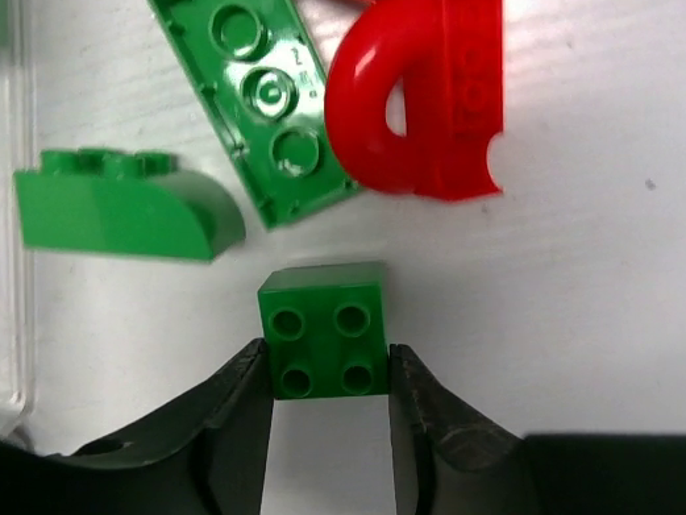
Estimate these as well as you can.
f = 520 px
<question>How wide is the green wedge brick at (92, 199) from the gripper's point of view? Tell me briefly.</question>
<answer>It's about 2.4 cm across.</answer>
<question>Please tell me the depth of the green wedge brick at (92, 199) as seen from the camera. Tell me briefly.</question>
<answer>I'd say 12.2 cm.</answer>
